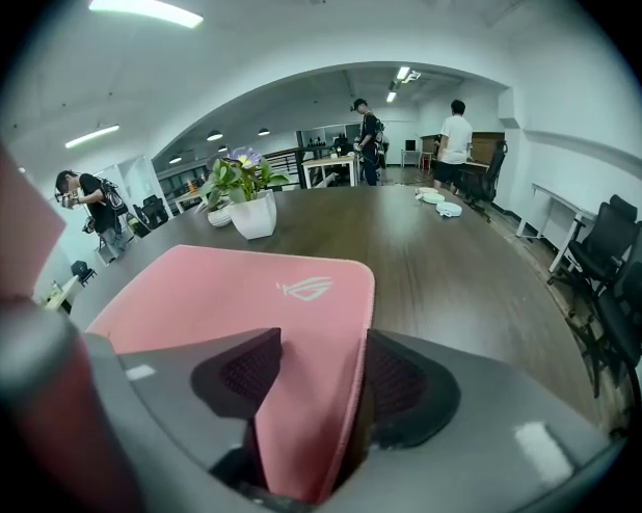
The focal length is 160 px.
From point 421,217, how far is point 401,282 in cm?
16.8

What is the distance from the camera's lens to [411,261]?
0.530ft

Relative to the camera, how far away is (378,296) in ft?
0.44

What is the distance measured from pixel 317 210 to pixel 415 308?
0.28m

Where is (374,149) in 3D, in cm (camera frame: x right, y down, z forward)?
(85.5, -172.2, 212.0)

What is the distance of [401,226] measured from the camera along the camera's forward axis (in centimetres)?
22.5

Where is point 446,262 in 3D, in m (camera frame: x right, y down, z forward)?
(0.142, 0.007, 0.149)

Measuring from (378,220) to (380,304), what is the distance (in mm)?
169

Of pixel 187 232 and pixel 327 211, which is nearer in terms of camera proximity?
pixel 327 211

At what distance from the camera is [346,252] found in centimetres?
19.4

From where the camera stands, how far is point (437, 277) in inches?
5.33

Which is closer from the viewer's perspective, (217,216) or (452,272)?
(452,272)

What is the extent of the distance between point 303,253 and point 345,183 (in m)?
4.02

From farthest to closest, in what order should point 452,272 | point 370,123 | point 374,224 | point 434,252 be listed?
point 370,123
point 374,224
point 434,252
point 452,272

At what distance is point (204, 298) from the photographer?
15.7 centimetres

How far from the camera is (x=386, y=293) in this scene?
0.443 ft

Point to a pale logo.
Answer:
(302, 289)

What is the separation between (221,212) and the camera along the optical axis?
12.79 inches
